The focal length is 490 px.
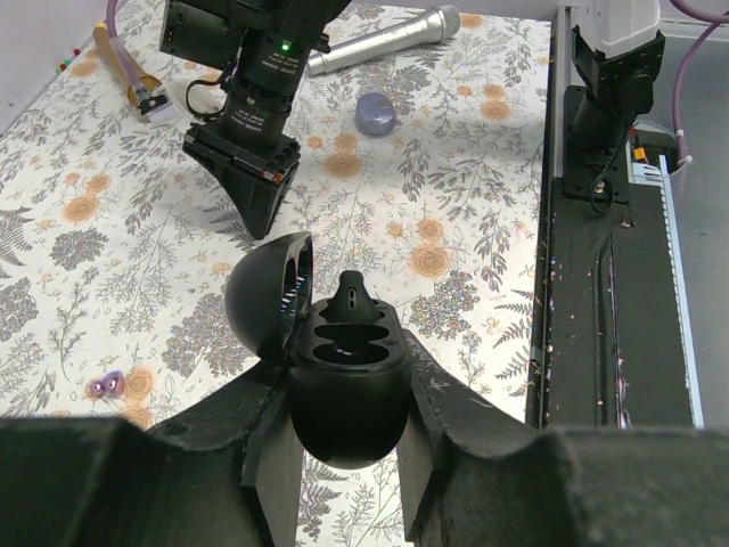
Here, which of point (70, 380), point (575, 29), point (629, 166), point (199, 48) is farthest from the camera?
point (629, 166)

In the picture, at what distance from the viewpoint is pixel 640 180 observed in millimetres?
568

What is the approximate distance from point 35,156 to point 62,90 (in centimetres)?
13.8

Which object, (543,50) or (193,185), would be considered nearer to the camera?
(193,185)

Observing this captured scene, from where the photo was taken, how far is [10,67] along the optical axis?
676 millimetres

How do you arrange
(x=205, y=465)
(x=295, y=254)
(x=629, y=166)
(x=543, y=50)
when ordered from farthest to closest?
(x=543, y=50)
(x=629, y=166)
(x=295, y=254)
(x=205, y=465)

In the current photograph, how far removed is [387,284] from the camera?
502 mm

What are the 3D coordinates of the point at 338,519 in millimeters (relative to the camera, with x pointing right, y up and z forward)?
(-20, -194, 382)

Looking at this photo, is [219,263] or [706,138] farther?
[706,138]

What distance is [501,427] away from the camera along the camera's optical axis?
0.248 ft

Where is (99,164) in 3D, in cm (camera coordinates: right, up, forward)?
(-33.6, 13.8, 61.3)

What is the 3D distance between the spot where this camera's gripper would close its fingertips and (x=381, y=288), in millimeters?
352

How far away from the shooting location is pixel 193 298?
1.636 ft

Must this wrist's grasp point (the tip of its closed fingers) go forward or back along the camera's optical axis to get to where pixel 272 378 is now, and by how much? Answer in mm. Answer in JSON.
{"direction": "back", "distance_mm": 49}

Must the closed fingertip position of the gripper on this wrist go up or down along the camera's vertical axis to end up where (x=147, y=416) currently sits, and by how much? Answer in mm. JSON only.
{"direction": "down", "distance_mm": 107}

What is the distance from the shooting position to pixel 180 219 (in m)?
0.56

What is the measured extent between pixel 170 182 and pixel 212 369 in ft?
0.85

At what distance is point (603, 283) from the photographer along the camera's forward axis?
493 millimetres

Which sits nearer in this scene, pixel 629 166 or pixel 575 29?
pixel 575 29

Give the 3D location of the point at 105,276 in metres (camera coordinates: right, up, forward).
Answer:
(-0.277, -0.003, 0.517)

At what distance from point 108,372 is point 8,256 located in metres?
0.21

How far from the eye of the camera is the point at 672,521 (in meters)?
0.03

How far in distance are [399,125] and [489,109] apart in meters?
0.12

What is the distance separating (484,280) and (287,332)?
423 millimetres

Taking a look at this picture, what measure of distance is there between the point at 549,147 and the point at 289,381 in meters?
0.61

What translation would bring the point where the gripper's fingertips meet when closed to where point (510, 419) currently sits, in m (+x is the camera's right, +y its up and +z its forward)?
(0.029, -0.004, -0.068)

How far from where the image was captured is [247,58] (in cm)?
40.7
